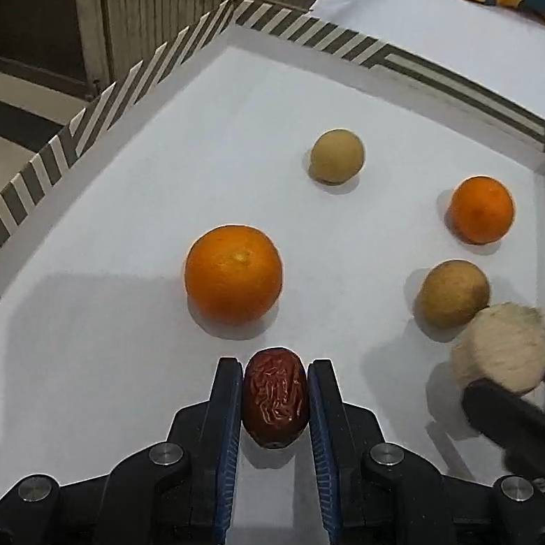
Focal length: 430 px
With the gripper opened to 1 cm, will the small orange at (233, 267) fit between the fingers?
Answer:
no
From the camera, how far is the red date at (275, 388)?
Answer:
11.5 cm
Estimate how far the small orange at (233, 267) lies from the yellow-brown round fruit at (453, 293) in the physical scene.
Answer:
8.0 cm
